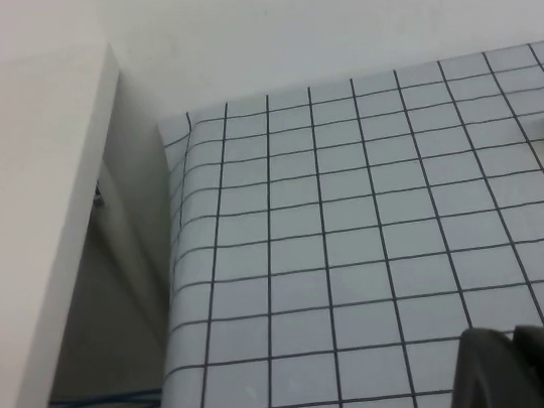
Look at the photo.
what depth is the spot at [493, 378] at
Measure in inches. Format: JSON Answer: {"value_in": 3.6}
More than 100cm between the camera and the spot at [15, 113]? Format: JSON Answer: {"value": false}
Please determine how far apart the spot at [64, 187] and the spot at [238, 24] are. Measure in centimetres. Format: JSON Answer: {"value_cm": 28.9}
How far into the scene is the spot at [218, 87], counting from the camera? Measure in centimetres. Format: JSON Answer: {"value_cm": 72.8}
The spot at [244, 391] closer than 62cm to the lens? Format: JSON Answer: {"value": true}
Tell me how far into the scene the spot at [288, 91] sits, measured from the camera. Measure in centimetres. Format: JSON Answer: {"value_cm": 73.2}
